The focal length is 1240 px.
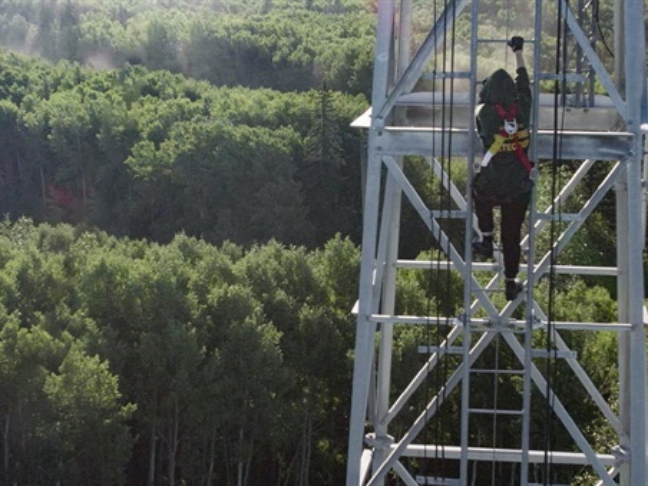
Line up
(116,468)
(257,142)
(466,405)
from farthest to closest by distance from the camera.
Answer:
(257,142) → (116,468) → (466,405)

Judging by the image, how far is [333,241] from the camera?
38.9m

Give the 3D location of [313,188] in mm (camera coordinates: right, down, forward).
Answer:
(-517, -2617, 59687)

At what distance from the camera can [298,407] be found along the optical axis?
34687 mm

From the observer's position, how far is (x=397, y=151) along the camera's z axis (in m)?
11.8

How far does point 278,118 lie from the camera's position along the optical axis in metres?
64.5

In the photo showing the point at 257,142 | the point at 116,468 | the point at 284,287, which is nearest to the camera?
the point at 116,468

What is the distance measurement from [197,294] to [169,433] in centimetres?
418

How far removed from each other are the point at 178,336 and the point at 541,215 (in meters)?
21.8

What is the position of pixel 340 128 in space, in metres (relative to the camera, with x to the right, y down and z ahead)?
(0.82, -5.71, 61.81)

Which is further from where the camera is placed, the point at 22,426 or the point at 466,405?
the point at 22,426

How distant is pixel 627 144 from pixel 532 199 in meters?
1.05

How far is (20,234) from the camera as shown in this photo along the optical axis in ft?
169

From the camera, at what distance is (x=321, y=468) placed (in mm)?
37562

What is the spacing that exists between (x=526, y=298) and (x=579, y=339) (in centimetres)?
2271

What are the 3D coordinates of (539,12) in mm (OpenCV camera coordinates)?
(1898, -2031, 10932)

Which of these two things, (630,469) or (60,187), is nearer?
(630,469)

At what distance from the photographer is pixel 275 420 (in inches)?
1330

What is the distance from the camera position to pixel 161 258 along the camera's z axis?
125 feet

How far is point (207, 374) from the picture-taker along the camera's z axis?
33.1m

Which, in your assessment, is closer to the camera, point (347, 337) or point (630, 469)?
point (630, 469)

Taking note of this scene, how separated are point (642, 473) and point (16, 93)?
67.8 meters

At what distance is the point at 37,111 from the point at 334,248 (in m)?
36.0
